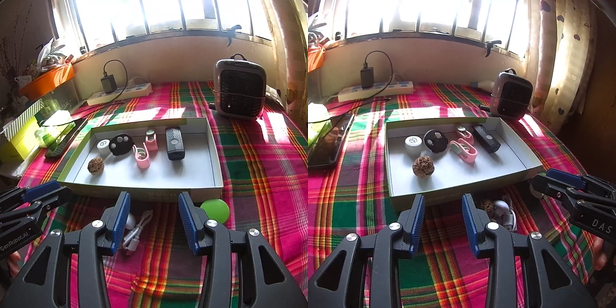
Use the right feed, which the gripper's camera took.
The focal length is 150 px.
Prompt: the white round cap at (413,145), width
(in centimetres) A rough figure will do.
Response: 3 centimetres

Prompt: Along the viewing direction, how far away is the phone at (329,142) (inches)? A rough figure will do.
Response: 9 inches

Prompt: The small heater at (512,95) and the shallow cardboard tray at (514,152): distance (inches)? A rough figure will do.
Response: 7 inches

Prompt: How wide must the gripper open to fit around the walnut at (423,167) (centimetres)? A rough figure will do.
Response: 3 centimetres

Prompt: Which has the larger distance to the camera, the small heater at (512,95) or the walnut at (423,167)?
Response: The small heater

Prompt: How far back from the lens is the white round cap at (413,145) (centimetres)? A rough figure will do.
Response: 22 centimetres

